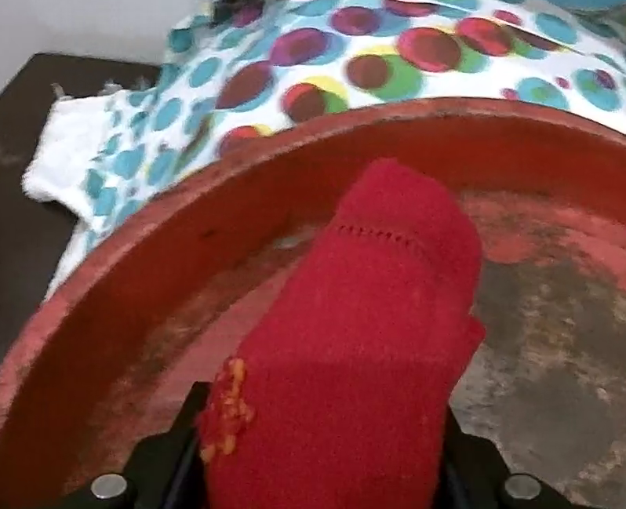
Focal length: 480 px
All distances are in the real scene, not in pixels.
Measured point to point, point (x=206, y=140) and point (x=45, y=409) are 0.12 m apart.
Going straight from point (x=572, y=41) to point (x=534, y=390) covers 0.16 m.
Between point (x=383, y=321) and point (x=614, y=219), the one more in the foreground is point (x=383, y=321).
